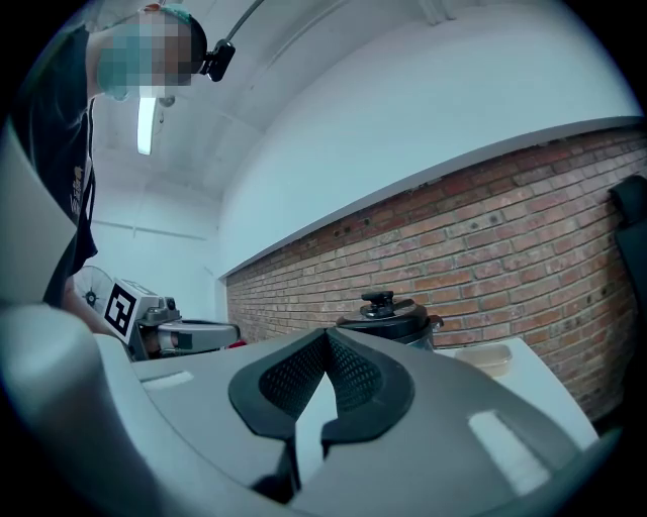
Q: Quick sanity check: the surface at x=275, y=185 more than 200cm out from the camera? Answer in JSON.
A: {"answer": false}
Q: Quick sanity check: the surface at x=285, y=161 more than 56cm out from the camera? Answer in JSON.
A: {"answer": true}
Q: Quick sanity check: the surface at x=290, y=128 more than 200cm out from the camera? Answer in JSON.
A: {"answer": false}
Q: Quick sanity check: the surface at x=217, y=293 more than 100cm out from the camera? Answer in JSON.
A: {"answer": true}
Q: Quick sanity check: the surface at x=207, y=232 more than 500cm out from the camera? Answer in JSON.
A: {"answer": false}
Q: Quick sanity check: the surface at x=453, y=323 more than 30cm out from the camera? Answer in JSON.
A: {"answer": true}
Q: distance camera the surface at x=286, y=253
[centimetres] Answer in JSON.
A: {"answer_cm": 118.3}
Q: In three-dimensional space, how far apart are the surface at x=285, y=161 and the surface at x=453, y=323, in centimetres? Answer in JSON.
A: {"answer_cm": 146.5}
